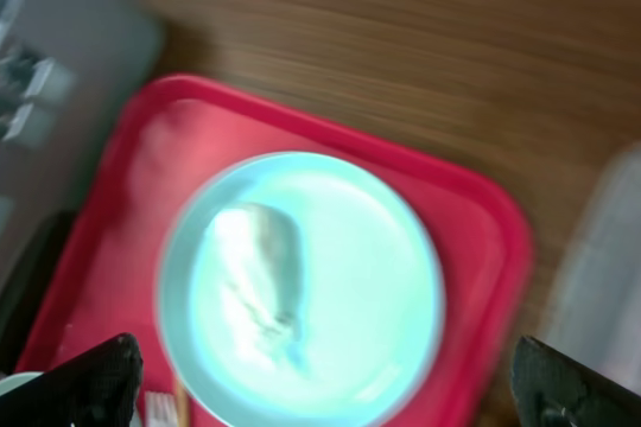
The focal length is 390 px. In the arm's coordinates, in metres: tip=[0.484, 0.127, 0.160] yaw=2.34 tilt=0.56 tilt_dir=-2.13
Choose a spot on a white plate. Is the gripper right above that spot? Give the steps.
White plate: at (372, 286)
Going straight down, the gripper lands at: (363, 294)
Error right in the image ≈ 0.006 m
Error up in the image ≈ 0.005 m
Image right, in the arm's axes = (cos(yaw), sin(yaw)) = (cos(2.34), sin(2.34)) = (-0.696, 0.718)
Image up, in the arm's axes = (-sin(yaw), cos(yaw)) = (-0.718, -0.696)
Move = error right × image right + error up × image up = 0.006 × (-0.696, 0.718) + 0.005 × (-0.718, -0.696) = (-0.008, 0.001) m
Goal = tip + move = (0.484, 0.127) + (-0.008, 0.001) = (0.476, 0.128) m
Length of the move = √((-0.008)² + 0.001²) = 0.008 m
Lined up (within 0.02 m)? 0.008 < 0.02, so yes
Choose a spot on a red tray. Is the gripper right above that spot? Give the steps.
Red tray: at (195, 126)
Going straight down, the gripper lands at: (363, 294)
Error right in the image ≈ -0.126 m
Error up in the image ≈ 0.122 m
Image right, in the arm's axes = (cos(yaw), sin(yaw)) = (cos(2.34), sin(2.34)) = (-0.696, 0.718)
Image up, in the arm's axes = (-sin(yaw), cos(yaw)) = (-0.718, -0.696)
Move = error right × image right + error up × image up = -0.126 × (-0.696, 0.718) + 0.122 × (-0.718, -0.696) = (0.000, -0.175) m
Goal = tip + move = (0.484, 0.127) + (0.000, -0.175) = (0.484, -0.048) m
Length of the move = √(0.000² + (-0.175)²) = 0.175 m
Lined up (within 0.02 m)? 0.175 ≥ 0.02, so no
